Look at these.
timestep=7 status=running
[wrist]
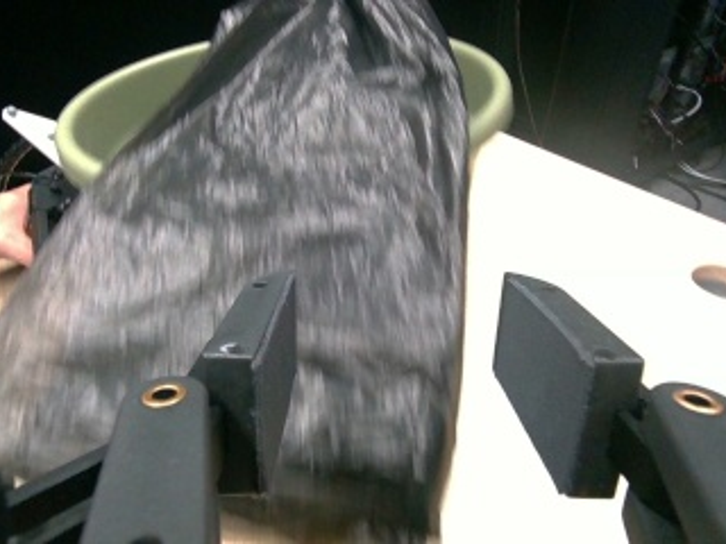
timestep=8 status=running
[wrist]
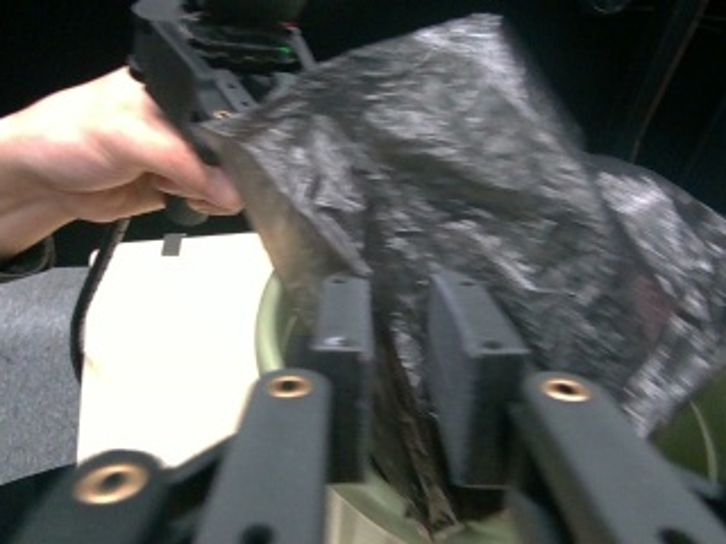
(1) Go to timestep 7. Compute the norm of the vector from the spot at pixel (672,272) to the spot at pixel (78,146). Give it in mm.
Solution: 445
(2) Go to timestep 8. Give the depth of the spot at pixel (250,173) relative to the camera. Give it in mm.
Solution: 144
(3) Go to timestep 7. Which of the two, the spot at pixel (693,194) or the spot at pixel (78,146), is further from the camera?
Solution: spot at pixel (693,194)
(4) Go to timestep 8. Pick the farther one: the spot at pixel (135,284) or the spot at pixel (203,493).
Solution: spot at pixel (135,284)
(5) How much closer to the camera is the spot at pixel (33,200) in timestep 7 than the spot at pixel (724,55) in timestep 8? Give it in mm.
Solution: 942
